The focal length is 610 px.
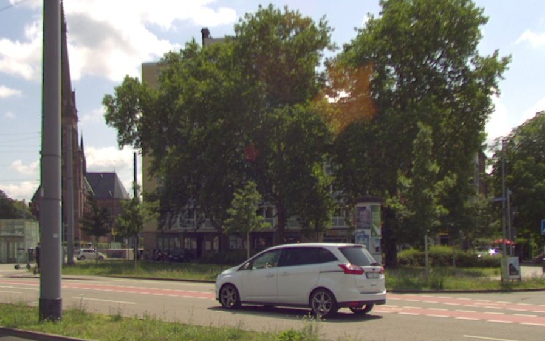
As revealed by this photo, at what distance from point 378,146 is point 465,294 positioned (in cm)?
1585

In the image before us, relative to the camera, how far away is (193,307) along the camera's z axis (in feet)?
53.0

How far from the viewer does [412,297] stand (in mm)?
13227

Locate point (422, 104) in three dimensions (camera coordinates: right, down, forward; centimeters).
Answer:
(873, -370, 3737)

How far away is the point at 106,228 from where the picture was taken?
46.9 metres

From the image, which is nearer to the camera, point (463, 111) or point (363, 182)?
point (463, 111)

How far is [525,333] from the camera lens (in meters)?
11.6

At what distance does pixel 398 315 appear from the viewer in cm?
1368

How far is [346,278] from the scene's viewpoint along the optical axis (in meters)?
13.0

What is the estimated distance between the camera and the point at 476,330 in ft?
39.4

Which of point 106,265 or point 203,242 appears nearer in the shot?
point 106,265

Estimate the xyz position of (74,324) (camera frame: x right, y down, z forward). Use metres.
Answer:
(-3.65, 2.75, 10.68)

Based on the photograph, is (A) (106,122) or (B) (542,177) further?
(B) (542,177)

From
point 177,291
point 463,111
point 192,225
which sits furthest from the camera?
point 192,225

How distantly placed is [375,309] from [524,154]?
65.7m

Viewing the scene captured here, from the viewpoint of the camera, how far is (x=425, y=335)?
431 inches

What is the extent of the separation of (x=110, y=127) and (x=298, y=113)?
20760 millimetres

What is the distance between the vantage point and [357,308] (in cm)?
1271

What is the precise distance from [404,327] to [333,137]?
95.6ft

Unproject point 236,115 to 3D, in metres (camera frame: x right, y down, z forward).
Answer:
(-2.58, -3.66, 42.41)

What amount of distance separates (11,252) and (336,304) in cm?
5276

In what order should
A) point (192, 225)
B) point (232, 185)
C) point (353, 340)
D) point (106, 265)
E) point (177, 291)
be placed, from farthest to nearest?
point (192, 225) > point (232, 185) > point (106, 265) > point (177, 291) > point (353, 340)

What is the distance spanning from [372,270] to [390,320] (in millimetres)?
1726
